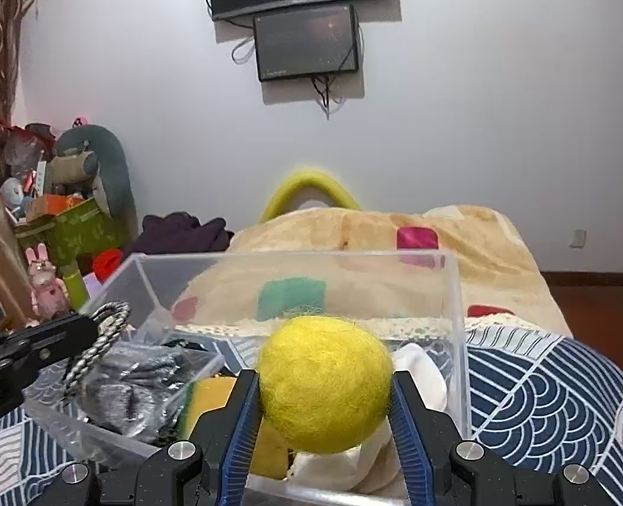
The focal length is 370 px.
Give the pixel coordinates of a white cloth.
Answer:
(421, 368)

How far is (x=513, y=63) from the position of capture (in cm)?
119.1

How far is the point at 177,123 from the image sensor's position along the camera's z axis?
60.51 inches

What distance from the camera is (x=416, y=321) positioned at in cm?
25.1

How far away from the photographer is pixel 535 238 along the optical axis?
148.8cm

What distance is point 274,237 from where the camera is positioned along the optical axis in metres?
0.765

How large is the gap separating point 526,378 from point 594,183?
5.498 ft

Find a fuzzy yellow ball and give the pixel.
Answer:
(326,383)

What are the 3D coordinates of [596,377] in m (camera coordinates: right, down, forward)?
(0.195, 0.079, 0.184)

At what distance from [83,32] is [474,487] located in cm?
215.8

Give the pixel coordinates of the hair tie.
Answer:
(95, 351)

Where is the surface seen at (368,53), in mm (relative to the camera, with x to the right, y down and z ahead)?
(217, -803, 1300)

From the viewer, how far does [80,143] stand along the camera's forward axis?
4.920 ft

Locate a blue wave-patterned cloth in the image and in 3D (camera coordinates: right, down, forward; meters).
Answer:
(539, 404), at (0.135, 0.086, 0.172)

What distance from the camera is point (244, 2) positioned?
121.3cm

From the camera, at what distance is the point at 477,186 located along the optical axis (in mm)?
1449

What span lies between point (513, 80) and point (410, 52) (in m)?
0.441

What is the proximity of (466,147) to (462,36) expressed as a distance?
18.76 inches

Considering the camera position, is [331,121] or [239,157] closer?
[331,121]

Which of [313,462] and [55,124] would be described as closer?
[313,462]

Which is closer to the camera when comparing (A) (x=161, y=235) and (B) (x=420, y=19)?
(A) (x=161, y=235)
